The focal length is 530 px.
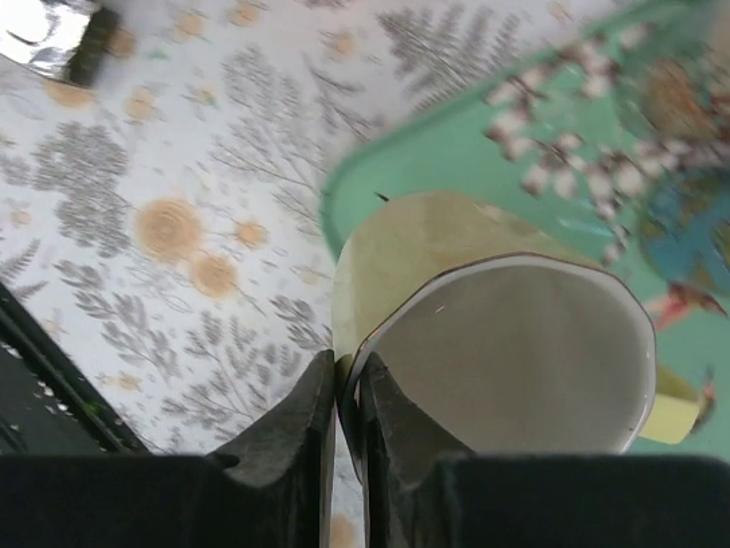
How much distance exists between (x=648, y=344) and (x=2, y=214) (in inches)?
14.38

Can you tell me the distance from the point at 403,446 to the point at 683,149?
14.95 inches

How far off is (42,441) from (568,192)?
40.8 centimetres

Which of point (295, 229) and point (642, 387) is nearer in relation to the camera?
point (642, 387)

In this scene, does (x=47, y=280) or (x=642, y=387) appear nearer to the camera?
(x=642, y=387)

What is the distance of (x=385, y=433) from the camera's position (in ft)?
0.280

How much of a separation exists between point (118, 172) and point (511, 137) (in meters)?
0.257

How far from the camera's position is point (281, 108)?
33.8 centimetres

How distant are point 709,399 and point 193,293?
40.1cm

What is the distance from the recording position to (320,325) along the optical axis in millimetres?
368

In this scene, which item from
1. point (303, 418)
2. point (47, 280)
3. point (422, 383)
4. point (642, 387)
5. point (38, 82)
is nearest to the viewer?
point (303, 418)

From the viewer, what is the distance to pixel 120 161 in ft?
1.089

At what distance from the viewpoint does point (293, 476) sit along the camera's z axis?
64 millimetres

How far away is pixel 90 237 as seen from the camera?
338 millimetres

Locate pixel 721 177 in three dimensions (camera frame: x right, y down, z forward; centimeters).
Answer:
(21.3, -5.7, 32.0)

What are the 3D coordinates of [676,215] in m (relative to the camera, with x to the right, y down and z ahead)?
(0.198, -0.037, 0.338)

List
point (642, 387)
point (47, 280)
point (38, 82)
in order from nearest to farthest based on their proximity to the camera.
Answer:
point (642, 387) → point (38, 82) → point (47, 280)

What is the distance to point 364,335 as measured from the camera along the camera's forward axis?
0.126 meters

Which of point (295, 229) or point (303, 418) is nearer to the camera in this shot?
point (303, 418)

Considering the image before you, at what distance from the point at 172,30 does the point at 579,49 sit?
258 millimetres

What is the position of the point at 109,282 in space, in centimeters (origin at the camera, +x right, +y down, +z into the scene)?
(-17.1, 0.6, 34.5)

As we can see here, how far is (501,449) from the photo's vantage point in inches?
6.45

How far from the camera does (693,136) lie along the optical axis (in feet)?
1.017
